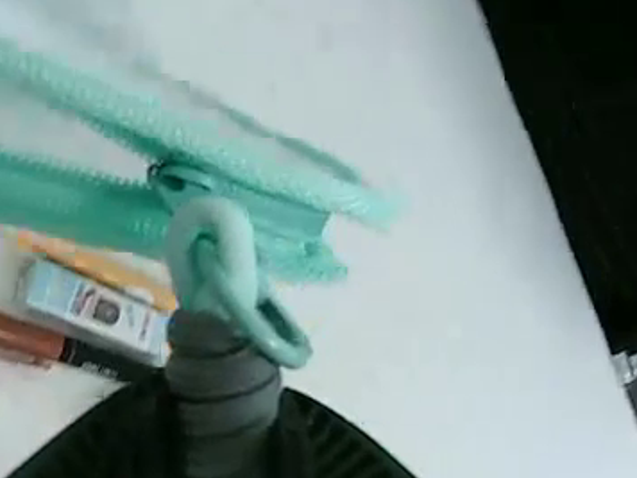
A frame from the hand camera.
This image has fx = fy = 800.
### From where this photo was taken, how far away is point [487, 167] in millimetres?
That's 495 millimeters.

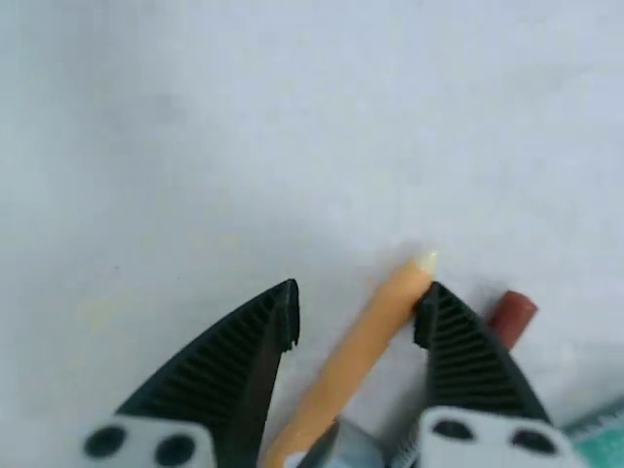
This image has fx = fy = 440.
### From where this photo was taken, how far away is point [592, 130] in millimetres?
That's 122 millimeters.

